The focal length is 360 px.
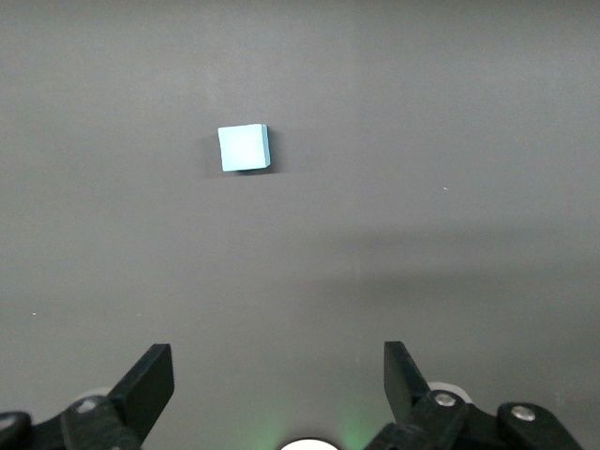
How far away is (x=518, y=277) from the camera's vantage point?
592mm

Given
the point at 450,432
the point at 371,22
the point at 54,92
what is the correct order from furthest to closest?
the point at 54,92, the point at 371,22, the point at 450,432

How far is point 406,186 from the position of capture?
563 mm

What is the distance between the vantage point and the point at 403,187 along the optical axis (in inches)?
22.19

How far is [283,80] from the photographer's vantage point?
53.2 centimetres

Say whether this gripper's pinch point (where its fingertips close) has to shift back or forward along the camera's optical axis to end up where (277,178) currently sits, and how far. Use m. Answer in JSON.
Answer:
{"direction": "forward", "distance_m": 0.402}

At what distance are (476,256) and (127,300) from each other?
0.588 metres

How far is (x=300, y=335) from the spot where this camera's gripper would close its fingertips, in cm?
47.7

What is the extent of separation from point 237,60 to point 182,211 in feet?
0.803

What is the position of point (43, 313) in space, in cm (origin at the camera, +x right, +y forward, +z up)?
(-45.3, 62.9, -14.8)

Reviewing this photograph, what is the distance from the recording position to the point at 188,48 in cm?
52.5

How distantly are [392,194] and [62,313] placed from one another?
59.8cm

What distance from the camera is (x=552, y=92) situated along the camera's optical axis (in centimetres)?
52.7

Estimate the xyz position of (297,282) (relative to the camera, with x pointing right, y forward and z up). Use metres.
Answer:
(-0.009, 0.604, -0.089)

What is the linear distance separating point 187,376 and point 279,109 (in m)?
0.489

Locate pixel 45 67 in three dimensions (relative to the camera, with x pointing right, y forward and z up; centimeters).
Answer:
(-38.3, 53.6, 24.1)

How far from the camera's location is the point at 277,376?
646 millimetres

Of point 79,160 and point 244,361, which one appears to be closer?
point 79,160

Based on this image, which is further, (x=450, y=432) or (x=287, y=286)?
(x=287, y=286)

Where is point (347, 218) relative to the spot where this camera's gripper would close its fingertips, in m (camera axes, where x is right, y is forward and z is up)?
(0.081, 0.413, 0.078)

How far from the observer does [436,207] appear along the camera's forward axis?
1.869 feet

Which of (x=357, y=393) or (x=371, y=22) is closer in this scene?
(x=371, y=22)

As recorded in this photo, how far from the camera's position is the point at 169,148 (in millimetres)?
559

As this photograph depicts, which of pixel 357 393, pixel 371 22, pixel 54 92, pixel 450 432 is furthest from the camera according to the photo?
pixel 357 393

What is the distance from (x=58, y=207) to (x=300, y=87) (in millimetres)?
433

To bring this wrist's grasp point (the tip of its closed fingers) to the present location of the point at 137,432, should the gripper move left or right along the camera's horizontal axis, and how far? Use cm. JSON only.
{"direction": "left", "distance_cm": 4.8}

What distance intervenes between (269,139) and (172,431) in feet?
1.862
